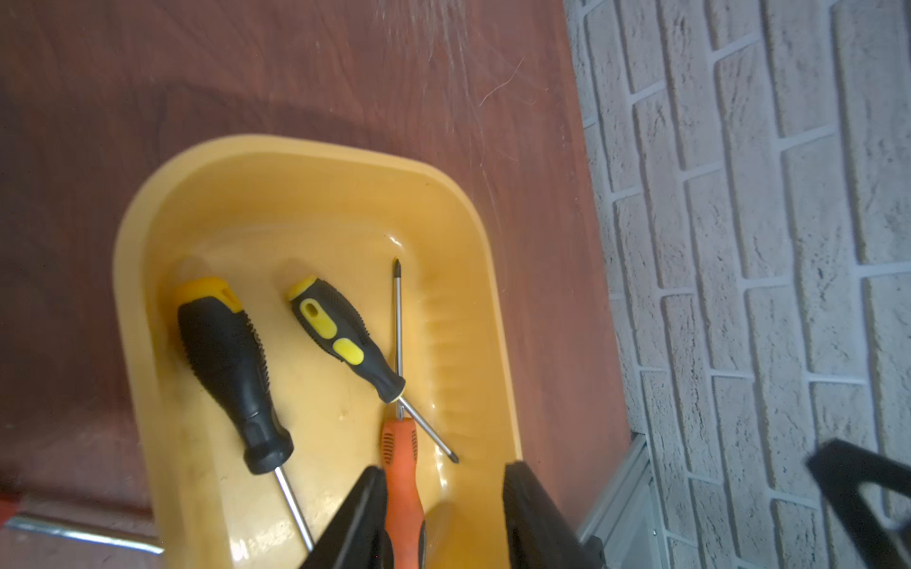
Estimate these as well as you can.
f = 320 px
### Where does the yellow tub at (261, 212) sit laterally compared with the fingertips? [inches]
Estimate: 3.7 in to the left.

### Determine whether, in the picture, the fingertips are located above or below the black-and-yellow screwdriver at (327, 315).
In the picture, the fingertips are below the black-and-yellow screwdriver at (327, 315).

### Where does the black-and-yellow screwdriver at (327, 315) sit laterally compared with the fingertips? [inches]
Estimate: 2.5 in to the left.

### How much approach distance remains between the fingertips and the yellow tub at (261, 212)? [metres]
About 0.098 m, forward only.

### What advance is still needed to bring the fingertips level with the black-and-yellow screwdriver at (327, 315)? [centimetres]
8.1 cm forward.

